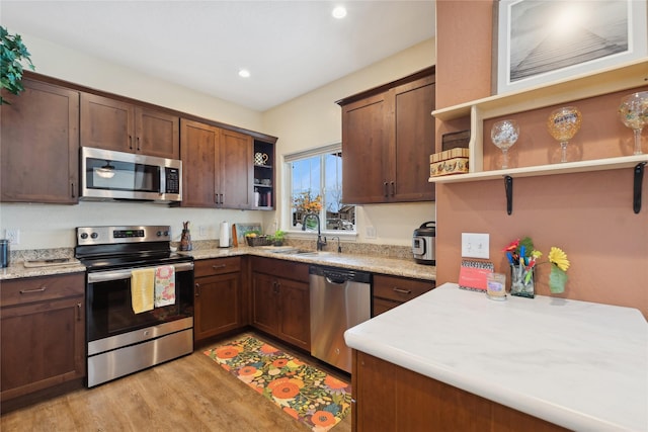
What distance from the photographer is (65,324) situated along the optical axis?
200 centimetres

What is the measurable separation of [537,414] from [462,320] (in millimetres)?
421

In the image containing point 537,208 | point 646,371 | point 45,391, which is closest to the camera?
point 646,371

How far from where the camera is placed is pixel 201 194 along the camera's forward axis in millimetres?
3068

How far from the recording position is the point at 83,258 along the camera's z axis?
244cm

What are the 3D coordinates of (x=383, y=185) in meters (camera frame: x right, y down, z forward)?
(0.49, -0.25, 2.32)

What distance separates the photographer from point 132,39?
2.41 m

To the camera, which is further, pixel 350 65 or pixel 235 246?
pixel 235 246

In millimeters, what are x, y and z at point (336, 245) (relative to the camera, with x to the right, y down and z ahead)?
(138, 320, 3057)

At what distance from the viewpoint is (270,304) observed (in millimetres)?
2854

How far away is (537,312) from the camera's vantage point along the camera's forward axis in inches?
41.4

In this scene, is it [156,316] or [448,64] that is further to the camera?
[156,316]

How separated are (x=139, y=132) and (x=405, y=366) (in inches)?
116

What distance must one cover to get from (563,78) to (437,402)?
1.30 meters

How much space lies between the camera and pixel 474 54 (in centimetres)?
145

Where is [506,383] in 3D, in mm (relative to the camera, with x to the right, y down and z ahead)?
(399, 367, 612)

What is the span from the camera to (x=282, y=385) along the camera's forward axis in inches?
84.0

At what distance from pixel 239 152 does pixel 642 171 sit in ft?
10.8

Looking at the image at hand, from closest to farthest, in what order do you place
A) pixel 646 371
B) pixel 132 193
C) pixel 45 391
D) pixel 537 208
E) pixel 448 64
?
pixel 646 371 → pixel 537 208 → pixel 448 64 → pixel 45 391 → pixel 132 193

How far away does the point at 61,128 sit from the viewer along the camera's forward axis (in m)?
2.23

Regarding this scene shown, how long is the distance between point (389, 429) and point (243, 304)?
8.07 feet

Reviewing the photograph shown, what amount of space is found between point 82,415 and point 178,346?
0.76m

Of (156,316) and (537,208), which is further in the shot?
(156,316)
